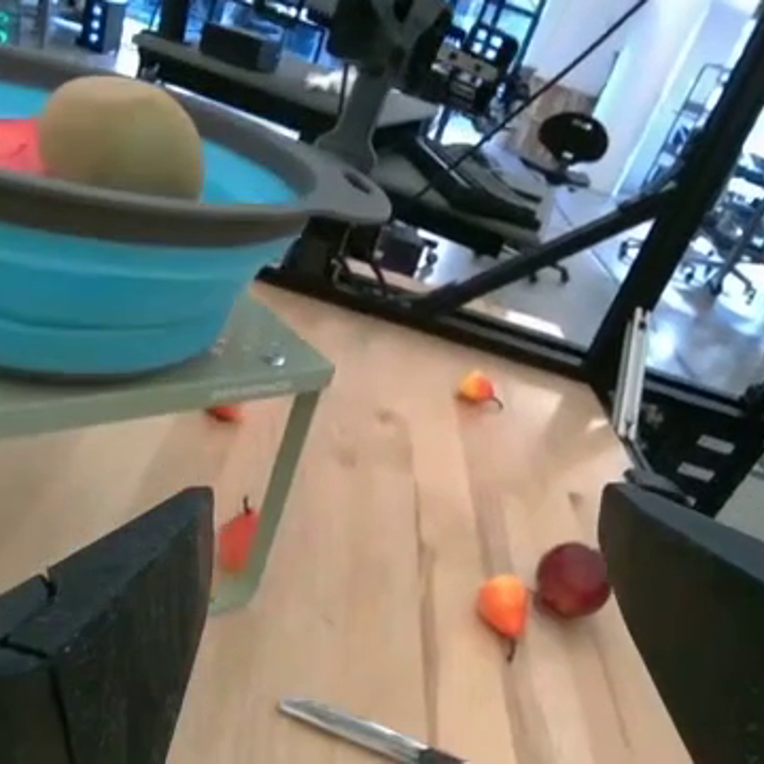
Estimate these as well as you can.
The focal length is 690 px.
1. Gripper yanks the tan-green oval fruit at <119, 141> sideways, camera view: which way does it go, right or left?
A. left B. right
B. right
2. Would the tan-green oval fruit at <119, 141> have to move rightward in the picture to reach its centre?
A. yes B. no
A. yes
